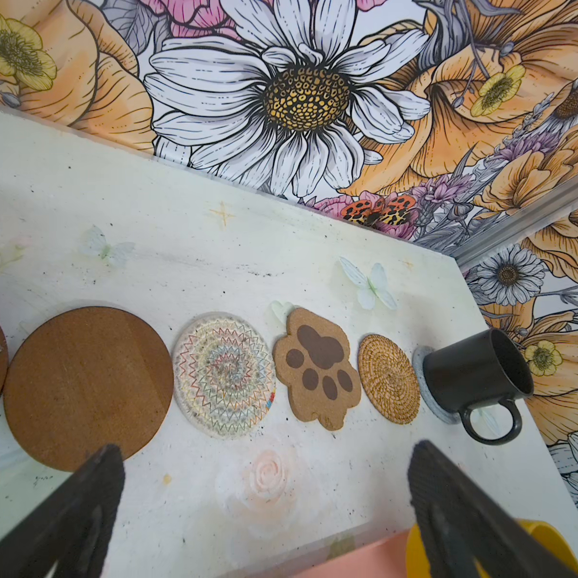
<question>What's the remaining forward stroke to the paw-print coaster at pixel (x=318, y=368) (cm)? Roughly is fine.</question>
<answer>22</answer>
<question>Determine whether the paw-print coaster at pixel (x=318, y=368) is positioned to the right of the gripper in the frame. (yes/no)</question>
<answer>yes</answer>
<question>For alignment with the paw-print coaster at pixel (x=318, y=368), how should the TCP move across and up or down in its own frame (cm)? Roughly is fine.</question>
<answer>right by 6 / down by 16</answer>
